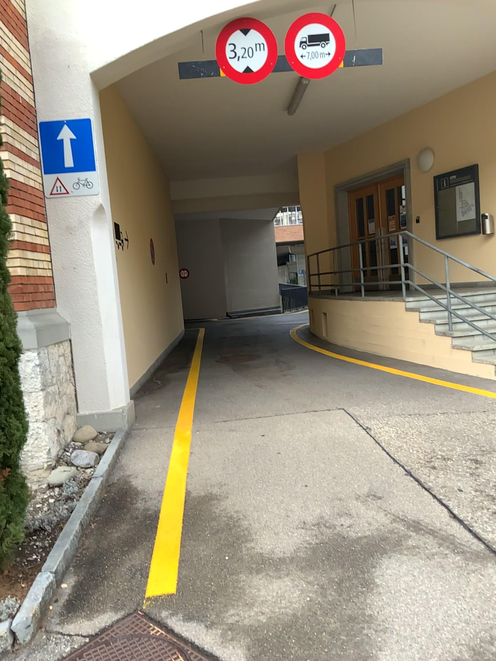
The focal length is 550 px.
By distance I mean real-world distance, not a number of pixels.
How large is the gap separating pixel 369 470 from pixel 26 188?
3.51 meters

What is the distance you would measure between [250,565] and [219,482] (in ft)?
3.66

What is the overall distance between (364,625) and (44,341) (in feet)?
11.5

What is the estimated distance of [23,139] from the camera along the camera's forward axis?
173 inches

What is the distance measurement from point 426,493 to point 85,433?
298 centimetres

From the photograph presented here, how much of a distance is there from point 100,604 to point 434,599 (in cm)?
159

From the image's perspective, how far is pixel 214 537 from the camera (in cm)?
326

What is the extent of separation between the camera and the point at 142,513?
3.63 m

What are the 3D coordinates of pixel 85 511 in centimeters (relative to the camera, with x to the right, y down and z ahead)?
(-107, 124, 363)

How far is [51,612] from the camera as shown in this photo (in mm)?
2680

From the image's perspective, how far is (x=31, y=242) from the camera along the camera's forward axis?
4.61 metres

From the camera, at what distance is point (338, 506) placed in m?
3.50

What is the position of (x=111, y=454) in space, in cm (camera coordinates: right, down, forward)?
(-113, 110, 459)

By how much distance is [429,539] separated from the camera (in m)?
2.99

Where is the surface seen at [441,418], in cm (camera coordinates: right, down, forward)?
(175, 85, 493)

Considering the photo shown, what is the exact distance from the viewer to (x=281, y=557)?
297cm

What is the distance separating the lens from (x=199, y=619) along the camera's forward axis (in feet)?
8.25
